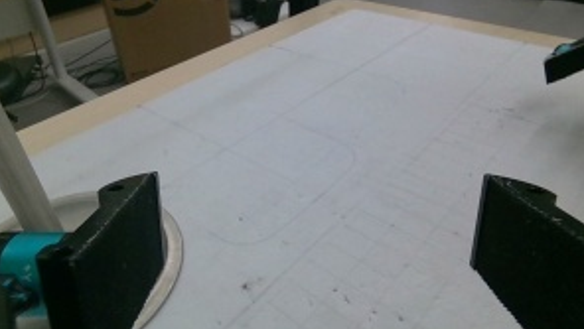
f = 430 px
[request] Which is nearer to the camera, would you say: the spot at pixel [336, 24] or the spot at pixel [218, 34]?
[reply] spot at pixel [336, 24]
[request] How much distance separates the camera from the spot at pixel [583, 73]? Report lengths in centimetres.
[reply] 47.9
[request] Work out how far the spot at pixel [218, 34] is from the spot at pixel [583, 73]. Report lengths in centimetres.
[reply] 175.7
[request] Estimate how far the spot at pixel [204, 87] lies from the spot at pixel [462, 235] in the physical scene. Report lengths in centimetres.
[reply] 30.6
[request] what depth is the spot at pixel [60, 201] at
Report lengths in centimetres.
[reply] 30.6
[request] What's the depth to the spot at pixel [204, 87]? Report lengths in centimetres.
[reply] 46.6
